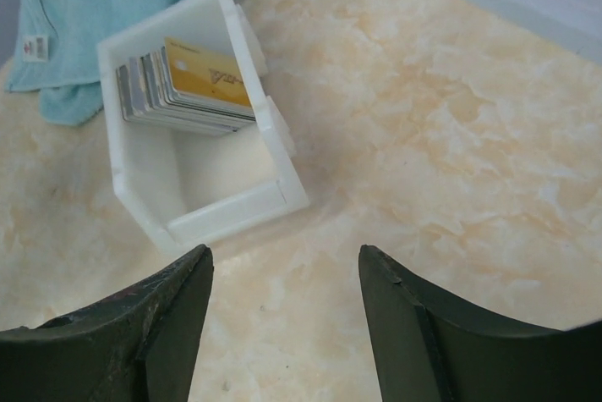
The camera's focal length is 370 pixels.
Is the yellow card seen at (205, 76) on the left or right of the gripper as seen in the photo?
left
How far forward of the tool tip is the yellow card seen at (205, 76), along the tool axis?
18.3 centimeters
